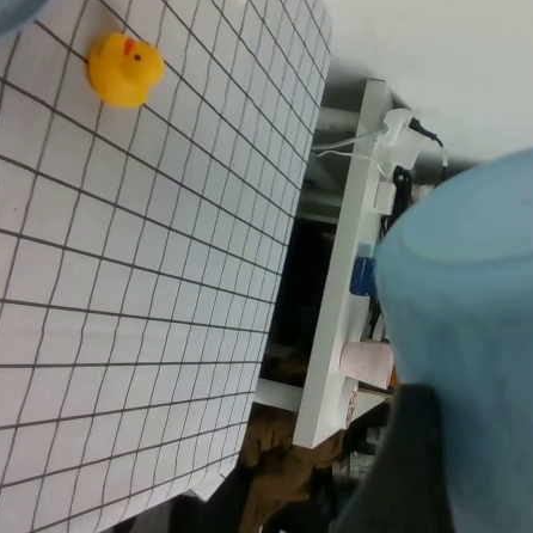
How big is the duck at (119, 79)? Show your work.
Actual size ≈ 4.7 cm
Edge pixels: (110, 105), (134, 38)
Size in pixels = √((134 − 110)² + (105 − 38)²) = 71 px
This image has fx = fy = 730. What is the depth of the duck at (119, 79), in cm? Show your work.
Depth = focal length × actual size ÷ size in pixels = 730 × 4.7 ÷ 71 = 48.3 cm
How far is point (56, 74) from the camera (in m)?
0.42
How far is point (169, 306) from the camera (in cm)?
61.5
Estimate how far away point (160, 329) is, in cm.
60.7
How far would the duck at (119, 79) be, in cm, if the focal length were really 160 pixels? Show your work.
Depth = focal length × actual size ÷ size in pixels = 160 × 4.7 ÷ 71 = 10.6 cm
